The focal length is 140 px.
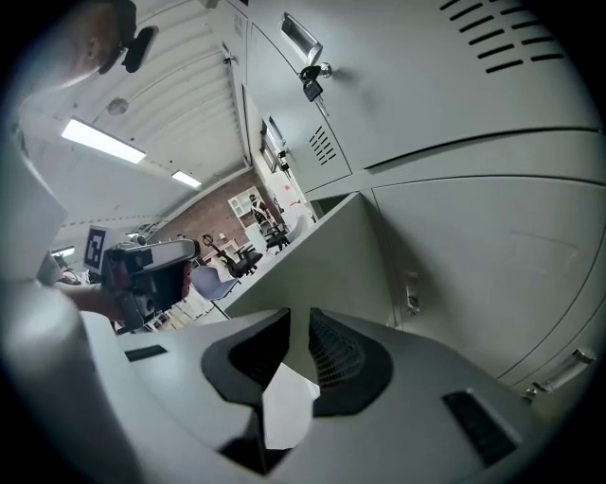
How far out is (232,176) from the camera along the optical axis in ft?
13.568

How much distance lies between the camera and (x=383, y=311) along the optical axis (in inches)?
10.58

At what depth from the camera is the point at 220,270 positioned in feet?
12.296

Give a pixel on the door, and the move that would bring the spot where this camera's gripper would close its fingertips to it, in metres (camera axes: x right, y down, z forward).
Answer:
[322,265], offset (0.029, -0.023, 0.052)

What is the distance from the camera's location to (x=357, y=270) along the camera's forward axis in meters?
0.203

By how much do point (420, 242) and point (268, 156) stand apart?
4075 mm

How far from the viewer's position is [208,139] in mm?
2285

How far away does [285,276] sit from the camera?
127 millimetres

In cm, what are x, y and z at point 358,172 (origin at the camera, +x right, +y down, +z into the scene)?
(8.8, -10.5, 20.7)

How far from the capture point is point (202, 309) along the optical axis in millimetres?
2141

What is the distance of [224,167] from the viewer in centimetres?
401.7

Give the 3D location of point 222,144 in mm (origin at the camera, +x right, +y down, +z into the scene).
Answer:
(-1891, -2216, 2735)

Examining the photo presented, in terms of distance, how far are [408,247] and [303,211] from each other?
1.607m

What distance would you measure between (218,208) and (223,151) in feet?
6.208

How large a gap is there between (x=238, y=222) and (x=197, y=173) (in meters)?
1.968

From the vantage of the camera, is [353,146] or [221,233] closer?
[353,146]

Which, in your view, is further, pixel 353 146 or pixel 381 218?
pixel 381 218
